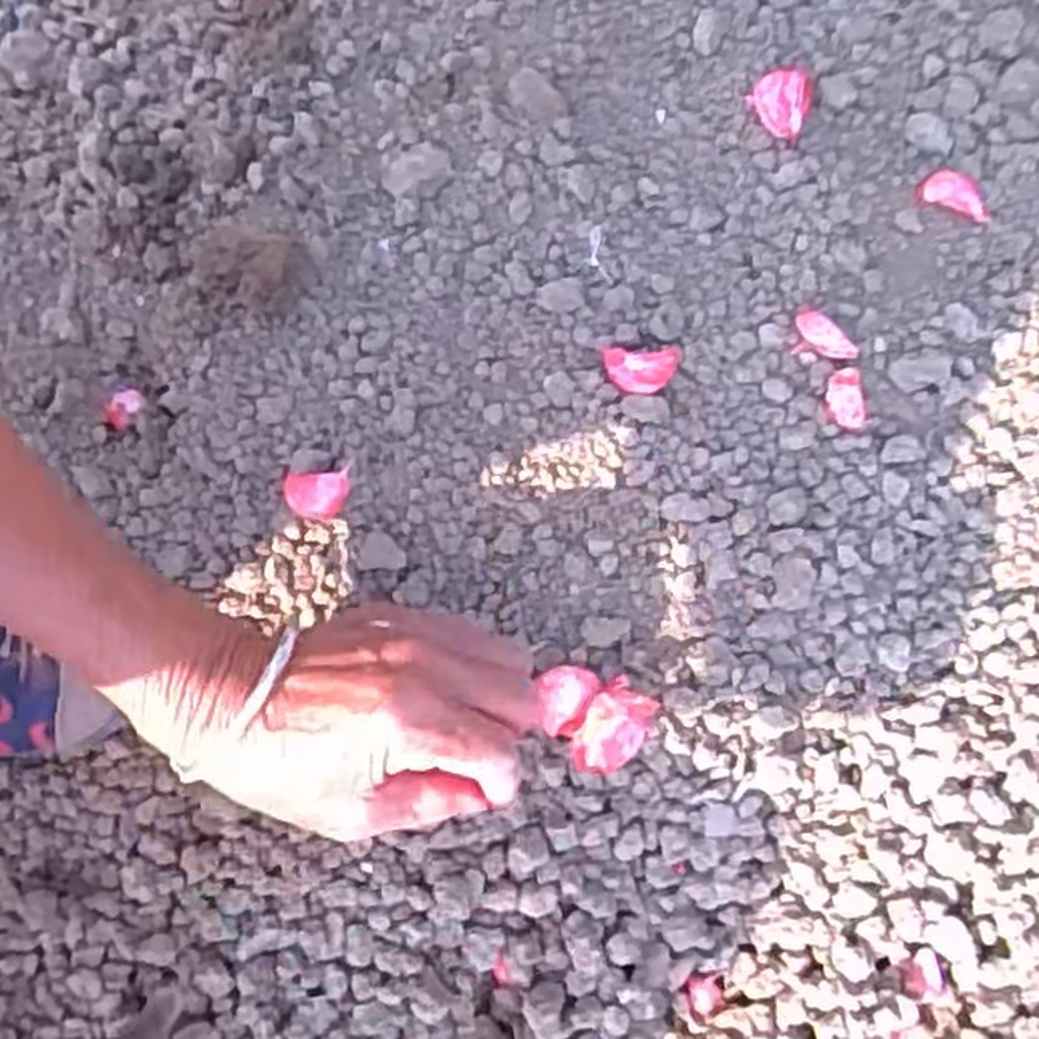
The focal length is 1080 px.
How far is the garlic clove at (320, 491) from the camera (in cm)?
46.0
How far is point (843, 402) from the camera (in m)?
0.461
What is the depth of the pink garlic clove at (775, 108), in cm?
50.0
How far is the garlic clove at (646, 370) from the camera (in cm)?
46.8
